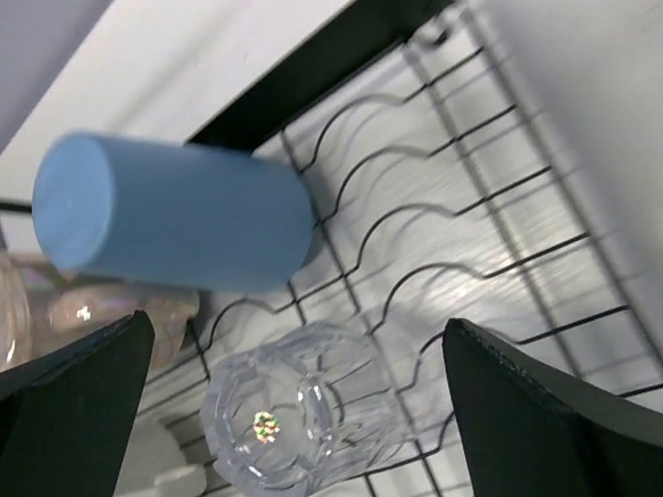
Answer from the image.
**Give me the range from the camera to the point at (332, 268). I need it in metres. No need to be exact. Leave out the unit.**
0.33

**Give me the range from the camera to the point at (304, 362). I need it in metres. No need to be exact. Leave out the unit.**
0.22

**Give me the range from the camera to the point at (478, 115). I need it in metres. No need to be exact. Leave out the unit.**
0.29

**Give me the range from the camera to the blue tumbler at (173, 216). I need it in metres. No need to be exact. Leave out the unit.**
0.23

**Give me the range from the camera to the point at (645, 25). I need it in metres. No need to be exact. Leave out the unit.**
0.25

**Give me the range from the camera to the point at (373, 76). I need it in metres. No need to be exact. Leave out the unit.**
0.31

